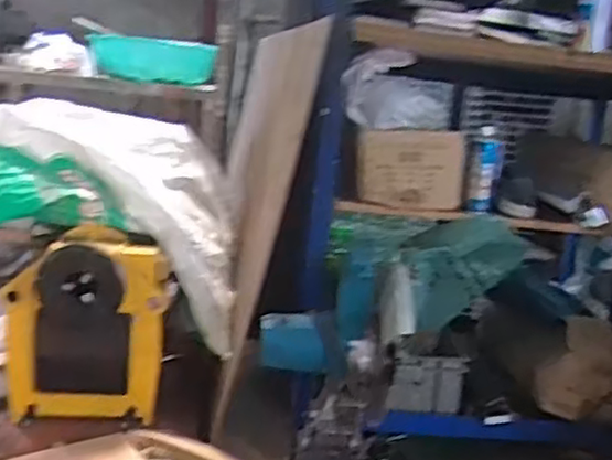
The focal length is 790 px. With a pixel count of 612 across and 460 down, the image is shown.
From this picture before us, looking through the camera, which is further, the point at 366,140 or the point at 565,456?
the point at 565,456

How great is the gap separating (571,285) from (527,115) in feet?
2.291

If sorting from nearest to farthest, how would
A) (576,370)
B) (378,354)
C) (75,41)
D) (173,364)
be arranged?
(378,354) → (576,370) → (173,364) → (75,41)

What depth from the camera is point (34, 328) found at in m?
1.590

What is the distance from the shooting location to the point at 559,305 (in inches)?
90.40

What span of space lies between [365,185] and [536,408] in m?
0.720

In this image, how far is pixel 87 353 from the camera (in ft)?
5.307

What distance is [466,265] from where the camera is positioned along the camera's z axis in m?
1.711

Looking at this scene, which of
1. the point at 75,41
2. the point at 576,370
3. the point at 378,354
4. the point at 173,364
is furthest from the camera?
the point at 75,41

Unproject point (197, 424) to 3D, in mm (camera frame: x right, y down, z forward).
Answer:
(-275, 495, 2000)

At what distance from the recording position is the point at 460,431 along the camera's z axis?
5.757 ft

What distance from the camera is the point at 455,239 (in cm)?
170.0

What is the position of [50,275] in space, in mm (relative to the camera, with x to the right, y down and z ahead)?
(-494, 88, 1544)

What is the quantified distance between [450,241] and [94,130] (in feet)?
2.803

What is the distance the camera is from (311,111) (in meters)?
1.567

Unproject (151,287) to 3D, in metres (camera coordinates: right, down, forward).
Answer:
(-0.320, 0.120, 1.645)

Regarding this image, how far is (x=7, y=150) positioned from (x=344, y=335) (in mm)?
884

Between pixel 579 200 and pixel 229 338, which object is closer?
pixel 579 200

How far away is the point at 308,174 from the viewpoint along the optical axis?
5.531 feet

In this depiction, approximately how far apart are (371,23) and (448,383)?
2.638ft

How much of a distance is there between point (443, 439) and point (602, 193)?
0.639 metres

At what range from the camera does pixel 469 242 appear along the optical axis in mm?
1692

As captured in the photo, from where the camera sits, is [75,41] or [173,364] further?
[75,41]
